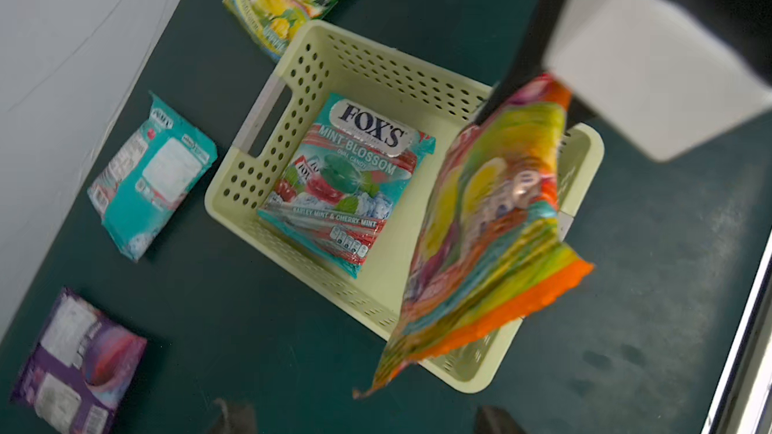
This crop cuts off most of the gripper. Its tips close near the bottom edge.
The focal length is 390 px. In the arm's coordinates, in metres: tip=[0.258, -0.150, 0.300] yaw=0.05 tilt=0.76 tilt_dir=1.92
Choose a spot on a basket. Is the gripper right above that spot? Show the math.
Basket: at (330, 62)
Going straight down, the gripper lands at: (450, 344)
Error right in the image ≈ -0.109 m
Error up in the image ≈ 0.276 m
Image right, in the arm's axes = (cos(yaw), sin(yaw)) = (cos(0.05), sin(0.05)) = (0.999, 0.050)
Image up, in the arm's axes = (-sin(yaw), cos(yaw)) = (-0.050, 0.999)
Move = error right × image right + error up × image up = -0.109 × (0.999, 0.050) + 0.276 × (-0.050, 0.999) = (-0.123, 0.270) m
New position = tip + move = (0.258, -0.150) + (-0.123, 0.270) = (0.135, 0.120) m
Distance to move = √((-0.123)² + 0.270²) = 0.297 m
Lined up (within 0.02 m)? 0.297 ≥ 0.02, so no
